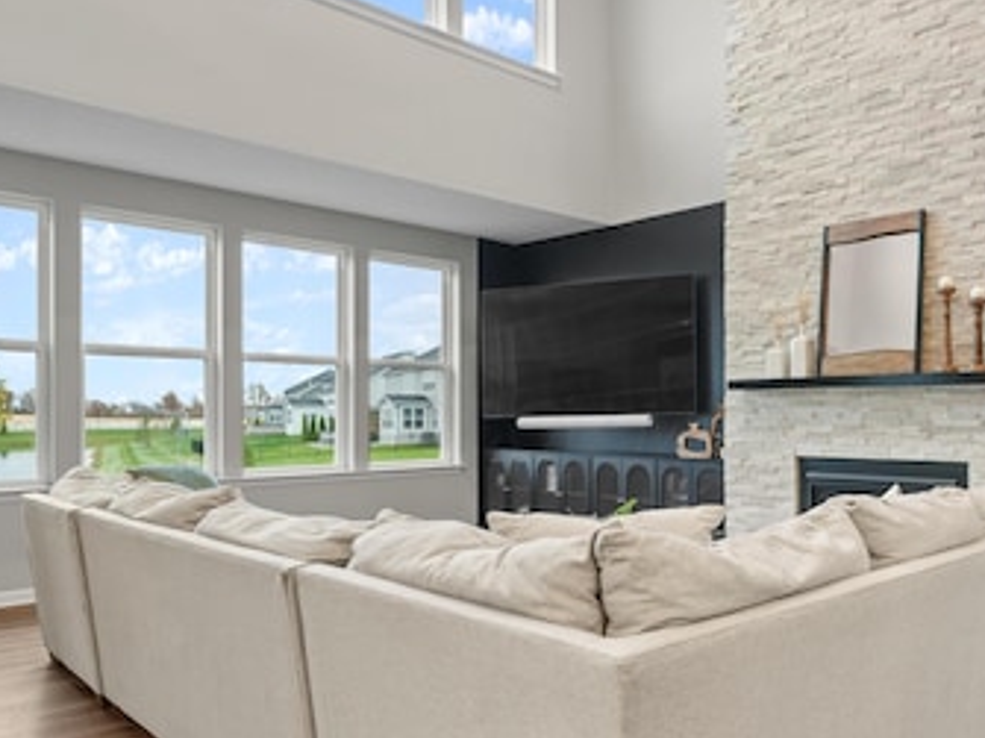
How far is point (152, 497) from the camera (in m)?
3.020
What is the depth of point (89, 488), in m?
3.591
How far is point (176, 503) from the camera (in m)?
2.713
